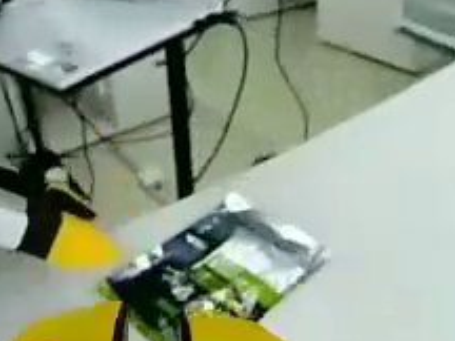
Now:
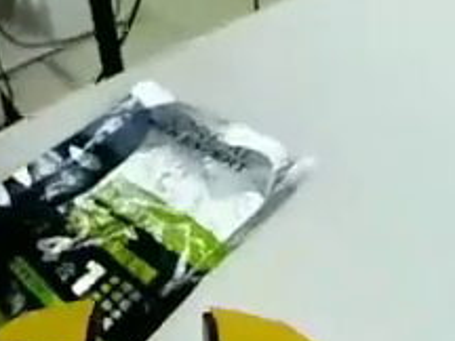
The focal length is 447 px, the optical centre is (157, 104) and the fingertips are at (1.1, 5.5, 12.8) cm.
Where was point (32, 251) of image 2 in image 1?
[168, 296]
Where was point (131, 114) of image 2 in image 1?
[224, 216]
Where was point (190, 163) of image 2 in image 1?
[261, 247]
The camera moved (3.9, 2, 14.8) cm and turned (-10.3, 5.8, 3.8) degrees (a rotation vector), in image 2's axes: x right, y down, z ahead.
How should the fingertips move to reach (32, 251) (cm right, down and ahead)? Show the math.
Match in image 1: (168, 296)
Lens distortion: too large to triangulate
Depth ≈ 18.4 cm
Right of the camera ≈ -5.5 cm
Down from the camera ≈ 6.5 cm
Offset = (right, down, depth) - fingertips = (-5.5, 6.5, 18.4) - (1.1, 5.5, 12.8) = (-6.6, 1.0, 5.6) cm
Would closing now pinch that exact spot? no
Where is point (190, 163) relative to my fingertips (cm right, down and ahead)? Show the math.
Match in image 1: (261, 247)
Lens distortion: too large to triangulate
Depth ≈ 22.0 cm
Right of the camera = (x - centre x) * depth / focal length = (190 - 157) * 22.0 / 447 = 1.6 cm
Down from the camera = (y - centre y) * depth / focal length = (163 - 104) * 22.0 / 447 = 2.9 cm
Offset = (right, down, depth) - fingertips = (1.6, 2.9, 22.0) - (1.1, 5.5, 12.8) = (0.5, -2.6, 9.2) cm
Would closing now pinch that exact spot? no
